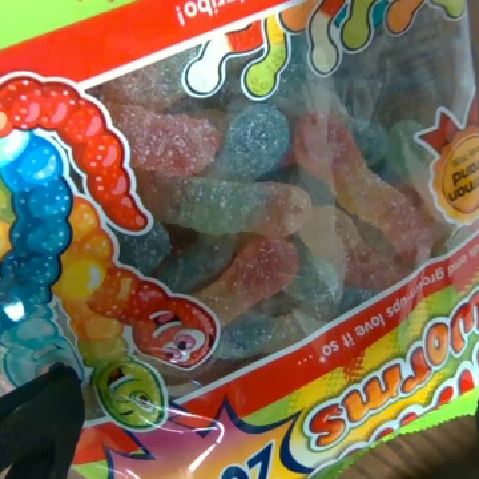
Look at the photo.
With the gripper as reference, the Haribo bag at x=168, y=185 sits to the left.
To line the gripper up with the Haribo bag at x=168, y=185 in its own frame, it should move 20 mm left and 45 mm up.
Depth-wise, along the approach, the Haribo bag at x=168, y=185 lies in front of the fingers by 8 mm.
